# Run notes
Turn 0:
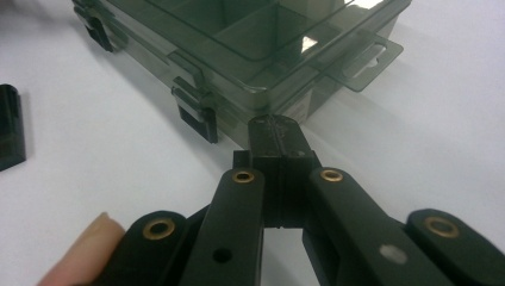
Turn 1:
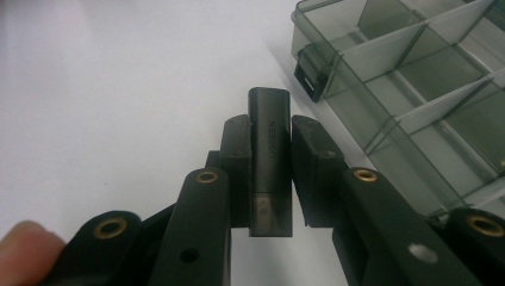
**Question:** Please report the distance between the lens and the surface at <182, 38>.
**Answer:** 20.7cm

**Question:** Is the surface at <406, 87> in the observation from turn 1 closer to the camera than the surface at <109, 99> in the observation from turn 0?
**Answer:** no

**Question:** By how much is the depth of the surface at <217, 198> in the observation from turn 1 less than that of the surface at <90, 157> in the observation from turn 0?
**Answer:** 7.1cm

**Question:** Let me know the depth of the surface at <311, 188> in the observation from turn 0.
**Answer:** 7.1cm

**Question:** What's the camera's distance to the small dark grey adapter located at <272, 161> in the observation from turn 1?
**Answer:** 10.4cm

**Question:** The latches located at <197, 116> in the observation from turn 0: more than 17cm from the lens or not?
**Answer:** no

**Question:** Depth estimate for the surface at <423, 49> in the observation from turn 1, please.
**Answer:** 16.5cm

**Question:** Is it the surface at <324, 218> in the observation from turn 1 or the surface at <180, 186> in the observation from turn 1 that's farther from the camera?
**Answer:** the surface at <180, 186> in the observation from turn 1

